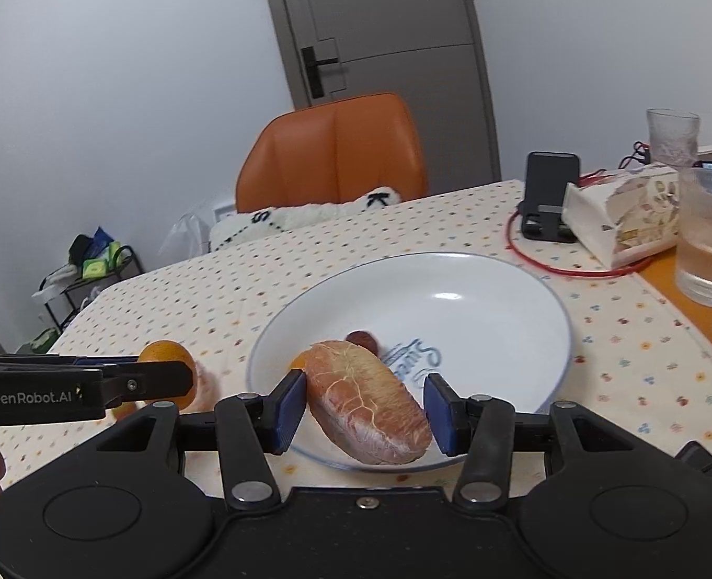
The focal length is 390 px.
Does the point at (354, 127) sit beyond the 5 feet mark from the camera?
Options: Yes | No
=> No
Along the viewing direction, how far away is the point at (203, 39)?
Options: 3 feet | 5 feet
=> 5 feet
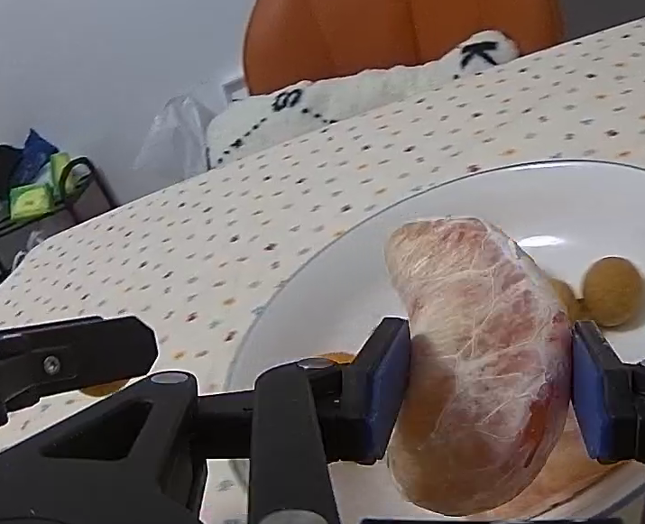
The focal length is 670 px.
Does the point at (340, 68) sit beyond the 4 feet mark from the camera?
Options: No | Yes
=> No
Along the viewing direction, how far away is the point at (4, 117)?
Options: 11 feet | 4 feet | 7 feet | 2 feet
=> 7 feet
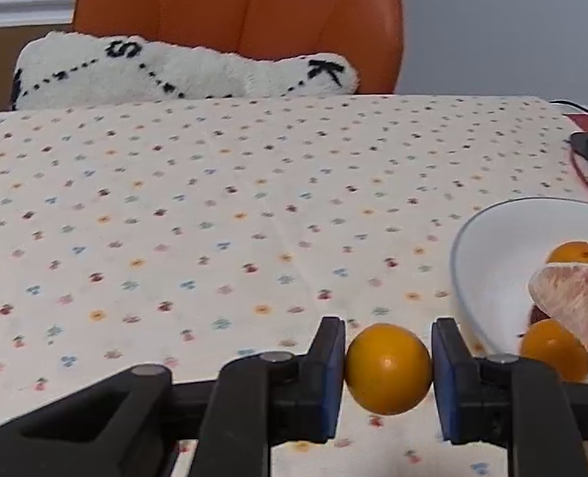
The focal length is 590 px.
Does the point at (133, 70) sit beyond the 5.6 feet mark from the camera?
Options: No | Yes
=> No
Along the viewing direction, how far away is the point at (418, 281)? Round it.
=> 1 foot.
